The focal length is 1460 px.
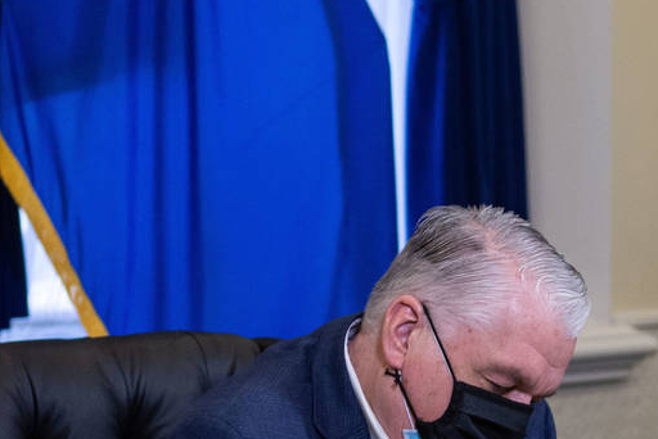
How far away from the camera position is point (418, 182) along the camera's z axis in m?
3.79

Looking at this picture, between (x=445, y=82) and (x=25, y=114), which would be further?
(x=445, y=82)

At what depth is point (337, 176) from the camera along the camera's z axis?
363 centimetres

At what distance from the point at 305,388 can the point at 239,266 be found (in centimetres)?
179

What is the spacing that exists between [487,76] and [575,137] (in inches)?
13.8

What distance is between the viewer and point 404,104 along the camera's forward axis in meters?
3.82

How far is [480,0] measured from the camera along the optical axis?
3808 mm

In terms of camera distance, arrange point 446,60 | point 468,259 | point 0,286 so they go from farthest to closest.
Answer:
point 446,60, point 0,286, point 468,259

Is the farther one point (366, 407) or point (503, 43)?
point (503, 43)

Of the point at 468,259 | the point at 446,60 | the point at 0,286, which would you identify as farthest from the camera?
the point at 446,60

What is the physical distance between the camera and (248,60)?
11.6 ft

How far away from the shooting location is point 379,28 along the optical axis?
3.67 m

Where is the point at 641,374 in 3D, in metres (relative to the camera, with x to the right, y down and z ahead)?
(0.88, 0.43, 4.03)

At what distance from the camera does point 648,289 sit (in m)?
4.08

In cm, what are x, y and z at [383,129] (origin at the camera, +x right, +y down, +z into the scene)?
(14, -22, 367)

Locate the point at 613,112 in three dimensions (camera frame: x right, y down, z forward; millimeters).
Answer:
(780, -298, 3990)

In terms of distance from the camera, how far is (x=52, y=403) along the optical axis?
1807 mm

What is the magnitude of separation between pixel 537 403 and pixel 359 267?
6.00ft

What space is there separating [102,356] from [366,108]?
1873mm

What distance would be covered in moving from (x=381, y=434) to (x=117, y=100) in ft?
6.00

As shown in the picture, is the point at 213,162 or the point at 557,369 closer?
the point at 557,369

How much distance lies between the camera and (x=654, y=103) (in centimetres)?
408

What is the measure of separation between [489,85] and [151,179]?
943 mm
